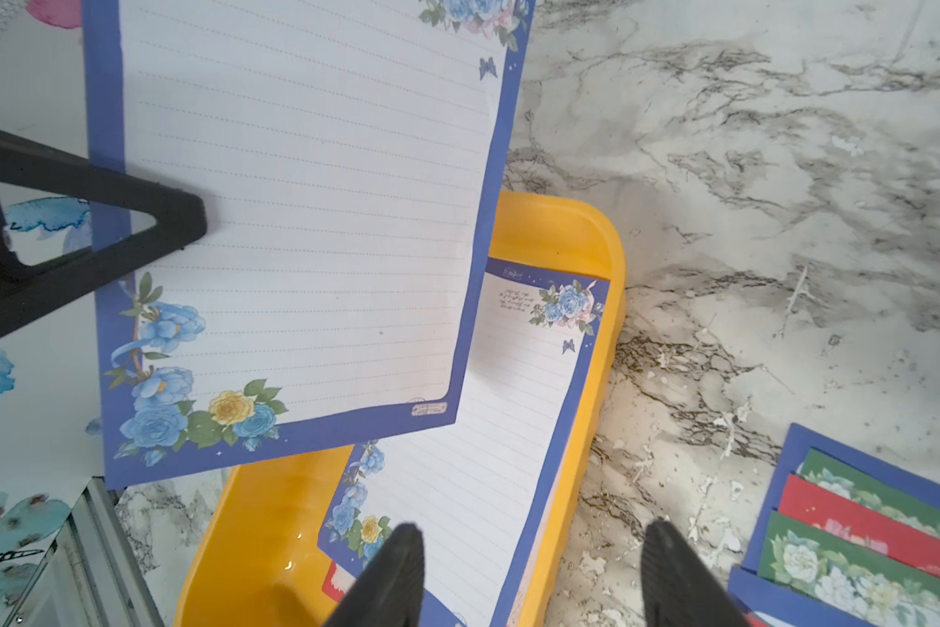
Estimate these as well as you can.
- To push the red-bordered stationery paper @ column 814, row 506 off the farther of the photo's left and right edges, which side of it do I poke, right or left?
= right
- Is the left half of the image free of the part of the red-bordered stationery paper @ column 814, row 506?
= yes
